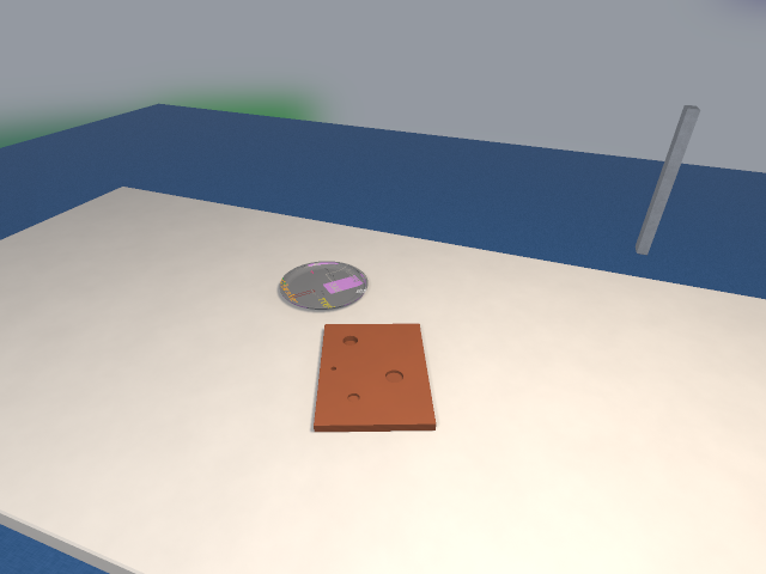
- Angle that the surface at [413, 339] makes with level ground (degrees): 0
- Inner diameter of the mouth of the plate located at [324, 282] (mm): 135
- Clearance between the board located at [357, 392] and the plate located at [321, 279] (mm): 40
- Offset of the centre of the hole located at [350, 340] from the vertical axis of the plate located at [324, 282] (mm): 155
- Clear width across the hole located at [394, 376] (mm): 23
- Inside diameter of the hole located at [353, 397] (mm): 14
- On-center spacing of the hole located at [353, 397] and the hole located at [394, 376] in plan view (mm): 61
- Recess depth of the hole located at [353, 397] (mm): 4
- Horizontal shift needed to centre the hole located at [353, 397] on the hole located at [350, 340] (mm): 106
